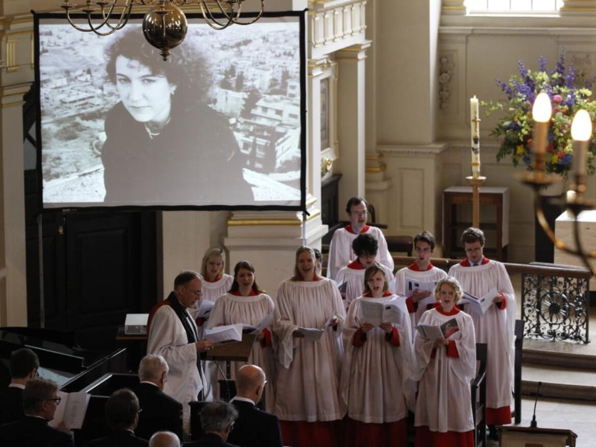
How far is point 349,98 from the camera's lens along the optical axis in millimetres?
21955

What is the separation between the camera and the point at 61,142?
52.7ft

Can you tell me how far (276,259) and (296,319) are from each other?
12.4 ft

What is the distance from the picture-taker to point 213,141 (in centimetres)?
1650

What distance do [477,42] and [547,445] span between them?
1272 cm

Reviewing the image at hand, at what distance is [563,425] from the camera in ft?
49.0

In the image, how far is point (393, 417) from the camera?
13523 mm

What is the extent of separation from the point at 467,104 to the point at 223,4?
7.46 meters

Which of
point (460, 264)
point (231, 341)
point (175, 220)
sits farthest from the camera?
point (175, 220)

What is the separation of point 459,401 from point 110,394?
2.96 metres

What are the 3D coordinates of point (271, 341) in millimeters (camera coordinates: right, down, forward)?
(-199, 871, 13632)

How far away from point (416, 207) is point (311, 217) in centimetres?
535

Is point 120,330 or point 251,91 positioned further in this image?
point 251,91

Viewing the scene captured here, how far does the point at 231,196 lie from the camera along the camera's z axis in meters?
16.6

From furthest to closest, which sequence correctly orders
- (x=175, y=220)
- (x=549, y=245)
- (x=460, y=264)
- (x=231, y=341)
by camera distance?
(x=549, y=245) → (x=175, y=220) → (x=460, y=264) → (x=231, y=341)

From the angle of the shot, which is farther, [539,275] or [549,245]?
[549,245]

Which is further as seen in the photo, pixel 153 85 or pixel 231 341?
pixel 153 85

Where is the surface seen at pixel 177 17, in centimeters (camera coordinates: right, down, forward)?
(-68, -116, 1042)

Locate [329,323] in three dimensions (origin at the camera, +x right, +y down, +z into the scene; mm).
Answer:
(227, 727, 13488)

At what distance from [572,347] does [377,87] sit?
7.12m

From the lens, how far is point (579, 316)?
56.9 ft

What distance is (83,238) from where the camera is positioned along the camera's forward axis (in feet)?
58.4

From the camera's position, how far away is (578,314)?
56.7 feet
